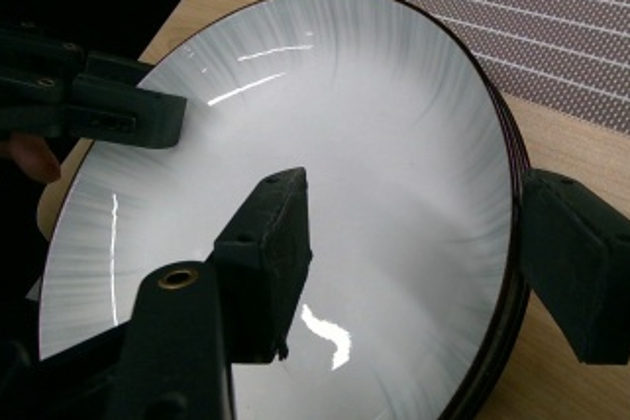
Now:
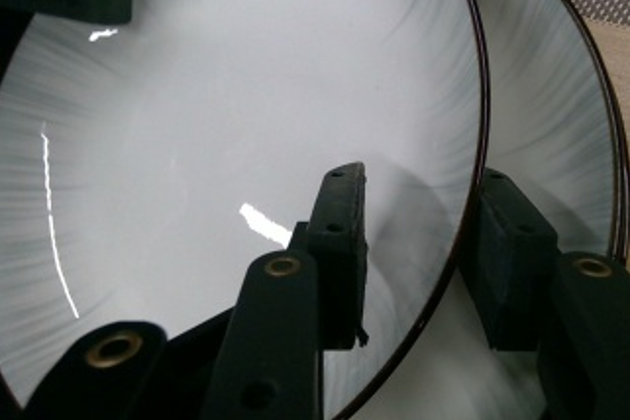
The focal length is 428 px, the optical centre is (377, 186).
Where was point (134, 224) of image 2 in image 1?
[125, 246]
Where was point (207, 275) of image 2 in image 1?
hidden
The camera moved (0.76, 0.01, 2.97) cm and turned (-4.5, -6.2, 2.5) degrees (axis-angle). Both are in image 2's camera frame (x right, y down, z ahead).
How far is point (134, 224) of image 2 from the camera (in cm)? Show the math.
In image 1: (125, 246)
Lens distortion: small
With the camera's turn undone = (125, 246) rotated by (4.5, 6.2, -2.5) degrees = (188, 219)
Parallax in x = 188 - 134 = 54 px
Pixels from centre = 188 - 377 = -189 px
Depth = (focal length * move right - pixels from centre * move ahead) / parallax = (428 * 0.76 - (-189) * 2.97) / 54 = (325.28 - (-561.33)) / 54 = 886.61 / 54 = 16.4 cm
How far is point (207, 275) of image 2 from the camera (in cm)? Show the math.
In image 1: hidden, so can't triangulate
Depth ~ 14.9 cm
